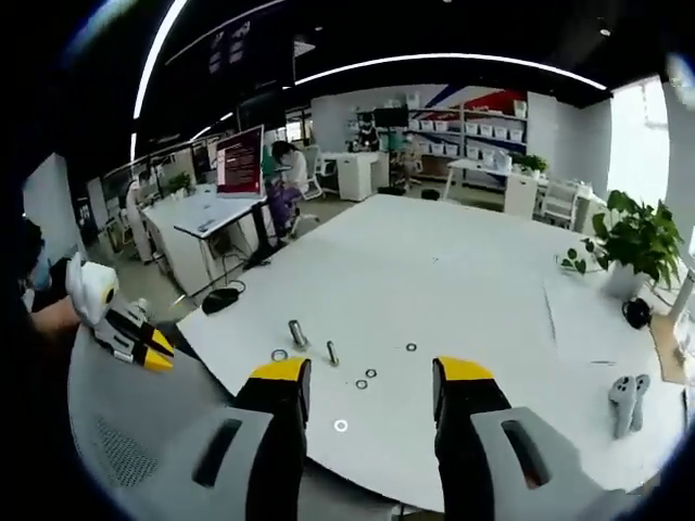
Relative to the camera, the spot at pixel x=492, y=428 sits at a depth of 5cm.
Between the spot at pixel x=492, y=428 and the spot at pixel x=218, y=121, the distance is 563cm.
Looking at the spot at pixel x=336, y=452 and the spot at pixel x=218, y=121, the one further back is the spot at pixel x=218, y=121.
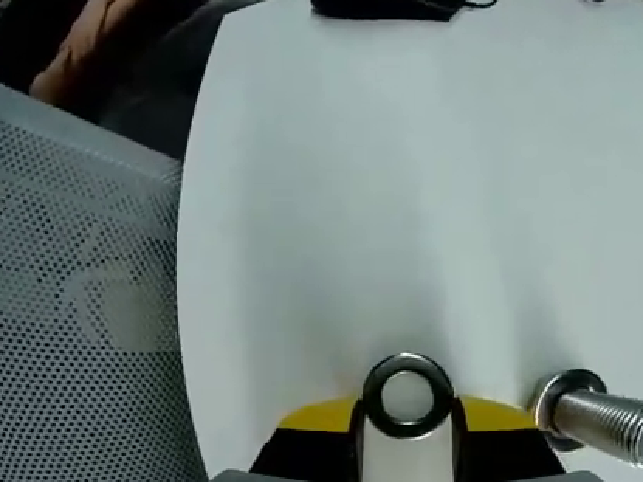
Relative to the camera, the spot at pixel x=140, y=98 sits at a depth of 56cm.
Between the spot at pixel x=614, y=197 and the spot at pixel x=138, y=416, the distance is 28cm.
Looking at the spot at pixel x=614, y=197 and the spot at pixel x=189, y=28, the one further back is the spot at pixel x=189, y=28.
